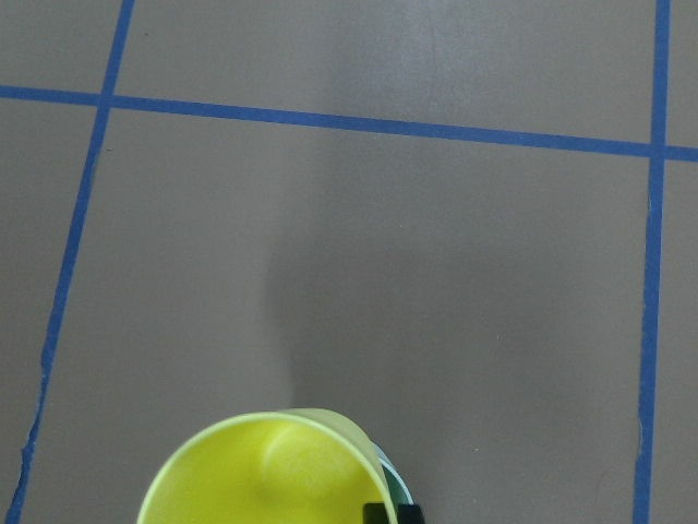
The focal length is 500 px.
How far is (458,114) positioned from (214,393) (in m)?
0.262

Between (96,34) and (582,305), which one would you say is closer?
(582,305)

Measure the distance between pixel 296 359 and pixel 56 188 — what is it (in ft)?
0.727

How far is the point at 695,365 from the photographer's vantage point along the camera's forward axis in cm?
32.9

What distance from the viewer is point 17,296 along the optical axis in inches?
14.35

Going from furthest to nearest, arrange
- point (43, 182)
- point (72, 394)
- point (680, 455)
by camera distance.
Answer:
point (43, 182) → point (72, 394) → point (680, 455)

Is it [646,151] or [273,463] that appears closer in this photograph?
[273,463]

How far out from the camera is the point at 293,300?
352 mm

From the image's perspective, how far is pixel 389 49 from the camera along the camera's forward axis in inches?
14.78

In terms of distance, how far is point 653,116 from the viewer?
0.355 m

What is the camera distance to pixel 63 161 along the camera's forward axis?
0.379 m

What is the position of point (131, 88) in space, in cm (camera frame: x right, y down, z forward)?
(-16.6, -13.1, 38.4)

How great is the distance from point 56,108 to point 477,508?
1.372ft

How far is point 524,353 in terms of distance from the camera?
0.337m

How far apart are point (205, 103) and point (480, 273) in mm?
238

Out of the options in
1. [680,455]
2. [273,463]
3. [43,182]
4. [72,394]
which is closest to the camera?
[273,463]

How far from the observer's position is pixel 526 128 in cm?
36.0

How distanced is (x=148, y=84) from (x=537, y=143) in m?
0.292

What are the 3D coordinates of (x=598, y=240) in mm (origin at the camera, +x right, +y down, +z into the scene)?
(171, -13, 345)

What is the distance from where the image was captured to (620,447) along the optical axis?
1.063 ft

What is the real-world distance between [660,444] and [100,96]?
0.465m

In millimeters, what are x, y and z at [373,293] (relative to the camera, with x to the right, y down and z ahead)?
(17, 23, 349)
